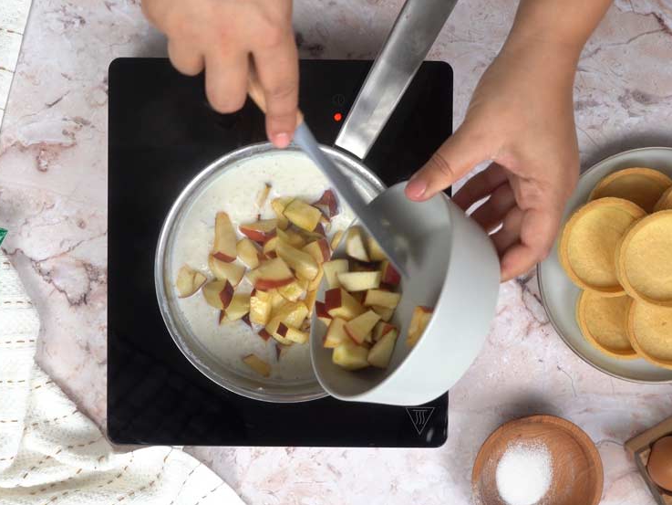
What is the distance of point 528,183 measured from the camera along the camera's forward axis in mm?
855

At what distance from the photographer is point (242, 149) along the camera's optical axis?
0.95 meters

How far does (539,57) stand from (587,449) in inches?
20.9

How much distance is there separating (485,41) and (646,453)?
23.8 inches

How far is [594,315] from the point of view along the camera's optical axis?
106cm

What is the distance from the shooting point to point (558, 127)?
2.75ft

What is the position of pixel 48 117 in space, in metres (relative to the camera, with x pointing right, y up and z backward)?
(-0.41, 0.19, -1.09)

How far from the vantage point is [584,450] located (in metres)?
1.07

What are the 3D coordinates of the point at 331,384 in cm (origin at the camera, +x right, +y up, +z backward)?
(-1, -14, -81)

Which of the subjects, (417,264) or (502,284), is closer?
(417,264)

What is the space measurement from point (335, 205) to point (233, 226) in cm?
13

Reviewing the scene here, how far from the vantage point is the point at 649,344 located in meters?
1.03

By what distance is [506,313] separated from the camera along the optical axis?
3.69 ft

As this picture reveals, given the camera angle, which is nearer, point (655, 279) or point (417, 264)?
point (417, 264)

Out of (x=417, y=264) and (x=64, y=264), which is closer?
(x=417, y=264)

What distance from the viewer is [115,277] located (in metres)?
1.01

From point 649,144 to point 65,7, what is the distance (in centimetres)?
85

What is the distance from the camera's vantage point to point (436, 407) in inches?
40.5

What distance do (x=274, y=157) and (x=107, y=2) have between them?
1.22 ft

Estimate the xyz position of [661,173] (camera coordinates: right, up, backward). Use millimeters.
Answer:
(426, 103, -1057)

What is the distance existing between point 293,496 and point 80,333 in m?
0.38
